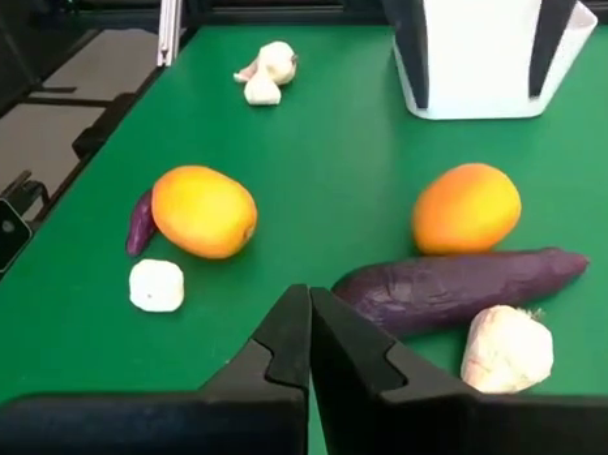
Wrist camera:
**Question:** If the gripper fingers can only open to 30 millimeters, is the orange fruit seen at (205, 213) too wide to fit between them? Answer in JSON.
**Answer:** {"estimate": true}

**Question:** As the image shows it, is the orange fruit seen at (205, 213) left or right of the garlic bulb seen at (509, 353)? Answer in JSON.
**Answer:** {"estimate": "left"}

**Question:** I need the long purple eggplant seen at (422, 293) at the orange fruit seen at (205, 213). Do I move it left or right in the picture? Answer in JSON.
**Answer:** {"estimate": "left"}

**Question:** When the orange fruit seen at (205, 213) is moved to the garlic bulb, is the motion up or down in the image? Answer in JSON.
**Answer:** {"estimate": "down"}

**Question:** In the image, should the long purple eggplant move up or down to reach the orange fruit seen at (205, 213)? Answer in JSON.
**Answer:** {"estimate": "up"}

